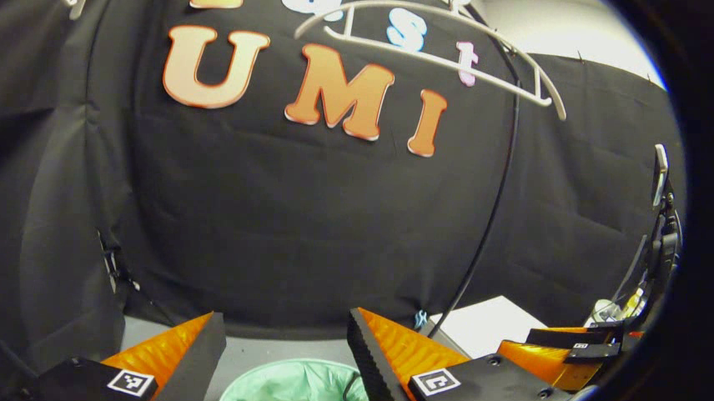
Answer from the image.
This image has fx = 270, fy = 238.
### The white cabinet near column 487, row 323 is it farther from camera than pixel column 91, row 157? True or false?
true

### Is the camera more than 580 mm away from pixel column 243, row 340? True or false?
true

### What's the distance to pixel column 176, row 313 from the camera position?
Seen from the camera, pixel column 176, row 313 lies at a depth of 852 mm.

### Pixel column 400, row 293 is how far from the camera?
The distance between the lens and pixel column 400, row 293 is 1236 mm.

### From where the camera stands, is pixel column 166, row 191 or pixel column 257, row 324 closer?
Between pixel column 166, row 191 and pixel column 257, row 324, the one that comes first in depth is pixel column 166, row 191.

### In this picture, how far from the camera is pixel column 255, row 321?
Pixel column 255, row 321 lies at roughly 1009 mm from the camera.

